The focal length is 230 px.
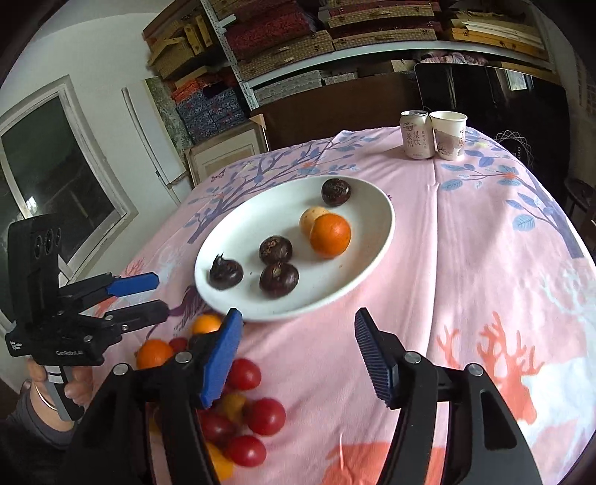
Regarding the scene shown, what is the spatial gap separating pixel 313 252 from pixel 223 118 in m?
1.46

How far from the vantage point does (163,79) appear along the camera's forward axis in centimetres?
107.8

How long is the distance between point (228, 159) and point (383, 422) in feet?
4.83

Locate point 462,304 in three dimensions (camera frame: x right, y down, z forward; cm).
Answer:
(14.1, 4.4, 15.9)

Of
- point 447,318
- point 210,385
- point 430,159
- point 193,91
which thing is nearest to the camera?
point 210,385

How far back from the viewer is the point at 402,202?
0.29 m

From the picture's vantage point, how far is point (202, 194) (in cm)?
60.8

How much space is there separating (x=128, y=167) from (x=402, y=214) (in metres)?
1.53

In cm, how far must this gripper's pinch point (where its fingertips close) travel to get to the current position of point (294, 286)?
10.1

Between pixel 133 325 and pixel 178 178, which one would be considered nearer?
pixel 133 325

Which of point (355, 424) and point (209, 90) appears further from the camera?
point (209, 90)

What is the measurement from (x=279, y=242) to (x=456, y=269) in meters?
0.20

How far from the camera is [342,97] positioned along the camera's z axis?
3.117 feet

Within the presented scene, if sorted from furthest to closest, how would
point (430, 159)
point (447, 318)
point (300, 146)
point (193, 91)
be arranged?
point (193, 91)
point (300, 146)
point (430, 159)
point (447, 318)

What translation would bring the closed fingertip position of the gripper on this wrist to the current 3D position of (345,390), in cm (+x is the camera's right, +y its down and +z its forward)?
(3.4, 6.7, 2.1)

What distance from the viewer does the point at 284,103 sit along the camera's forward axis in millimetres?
1071

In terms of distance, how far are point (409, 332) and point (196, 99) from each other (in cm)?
173.8

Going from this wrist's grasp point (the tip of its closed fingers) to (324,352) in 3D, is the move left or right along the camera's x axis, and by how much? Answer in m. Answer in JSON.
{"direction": "right", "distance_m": 0.020}

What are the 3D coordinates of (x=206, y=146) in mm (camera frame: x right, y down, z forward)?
(-620, -721, 1324)

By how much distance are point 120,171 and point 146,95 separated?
0.58m

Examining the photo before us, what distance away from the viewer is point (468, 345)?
134 mm

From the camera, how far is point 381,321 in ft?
0.60

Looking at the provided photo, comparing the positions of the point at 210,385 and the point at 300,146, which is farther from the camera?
the point at 300,146

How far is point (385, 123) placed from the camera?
95.8 cm

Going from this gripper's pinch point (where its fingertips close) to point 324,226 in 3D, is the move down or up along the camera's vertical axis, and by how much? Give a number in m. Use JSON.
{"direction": "up", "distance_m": 0.064}

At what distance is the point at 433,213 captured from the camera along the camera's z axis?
0.832ft

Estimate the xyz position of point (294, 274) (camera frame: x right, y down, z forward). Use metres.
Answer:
(-0.005, 0.020, 0.229)
